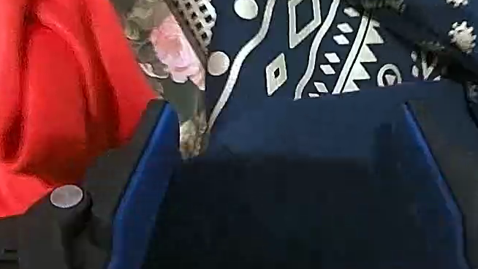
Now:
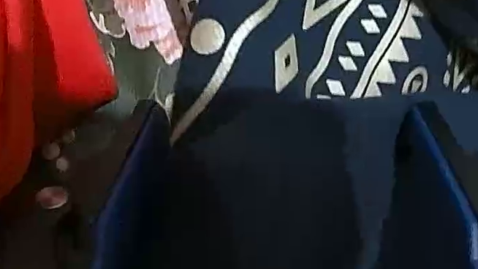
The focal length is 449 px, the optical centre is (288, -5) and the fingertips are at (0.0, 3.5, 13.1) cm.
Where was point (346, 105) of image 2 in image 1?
[325, 99]
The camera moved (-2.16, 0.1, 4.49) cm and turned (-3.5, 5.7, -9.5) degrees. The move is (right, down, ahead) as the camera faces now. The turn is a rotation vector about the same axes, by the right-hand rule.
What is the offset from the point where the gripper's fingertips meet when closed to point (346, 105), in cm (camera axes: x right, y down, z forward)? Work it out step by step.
Match in image 1: (325, 99)
Lens distortion: small
Without the rotation = (325, 99) rotated by (3.5, -5.7, 9.5) degrees = (265, 71)
Disparity in x = 265 − 346 = -81 px
Pixels from centre = 265 − 288 = -23 px
Depth = (focal length × move right − pixels from centre × move ahead) ÷ disparity = (449 × (-2.16) − (-23) × 4.49) ÷ (-81) = (-969.84 − (-103.27)) ÷ (-81) = -866.57 ÷ (-81) = 10.7 cm
Right of the camera = (x − centre x) × depth ÷ focal length = (346 − 288) × 10.7 ÷ 449 = 1.4 cm
Down from the camera = (y − centre y) × depth ÷ focal length = (105 − (-5)) × 10.7 ÷ 449 = 2.6 cm
Offset = (right, down, depth) − fingertips = (1.4, 2.6, 10.7) − (0.0, 3.5, 13.1) = (1.4, -0.9, -2.4) cm
Is that point where the fingertips would close? maybe
